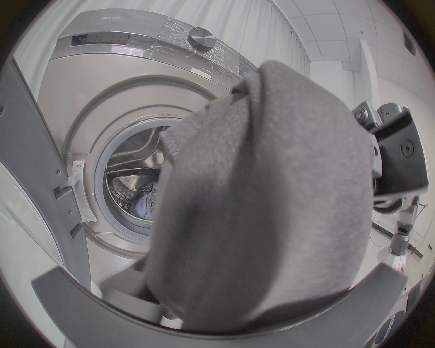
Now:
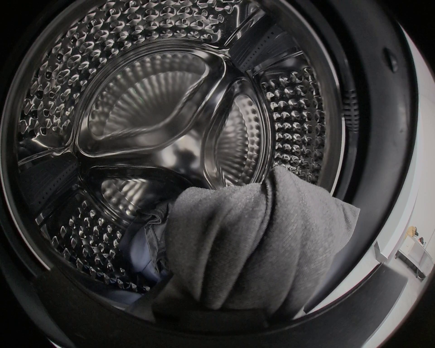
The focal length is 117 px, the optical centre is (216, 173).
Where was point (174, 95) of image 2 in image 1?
[146, 131]
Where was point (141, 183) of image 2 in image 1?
[136, 177]
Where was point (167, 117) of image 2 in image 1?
[145, 143]
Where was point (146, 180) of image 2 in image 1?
[139, 174]
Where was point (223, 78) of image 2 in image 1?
hidden
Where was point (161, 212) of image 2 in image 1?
[150, 185]
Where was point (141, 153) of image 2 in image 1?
[135, 162]
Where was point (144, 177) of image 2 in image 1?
[137, 173]
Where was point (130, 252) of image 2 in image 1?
[136, 210]
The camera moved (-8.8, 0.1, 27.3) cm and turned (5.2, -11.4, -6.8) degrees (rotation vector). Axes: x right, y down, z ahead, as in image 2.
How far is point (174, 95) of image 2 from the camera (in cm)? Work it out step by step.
In image 1: (146, 131)
Lens distortion: too large to triangulate
Estimated depth ≈ 20.2 cm
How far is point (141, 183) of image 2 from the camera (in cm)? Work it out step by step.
In image 1: (136, 177)
Lens distortion: too large to triangulate
Estimated depth ≈ 23.3 cm
